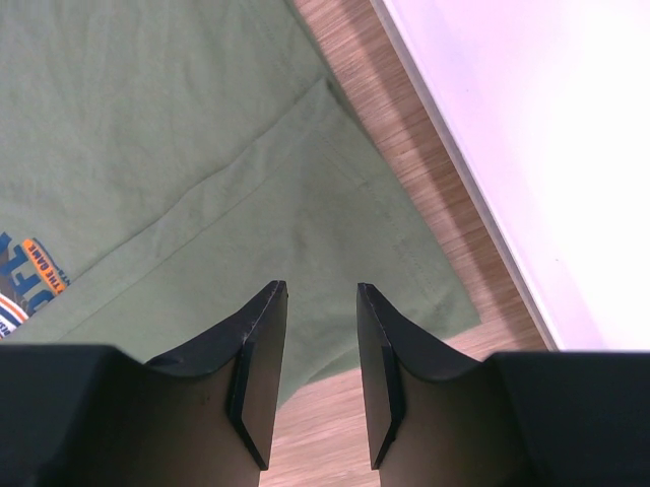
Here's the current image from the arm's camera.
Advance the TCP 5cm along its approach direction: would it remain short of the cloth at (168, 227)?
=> Yes
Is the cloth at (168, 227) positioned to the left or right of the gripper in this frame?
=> Left
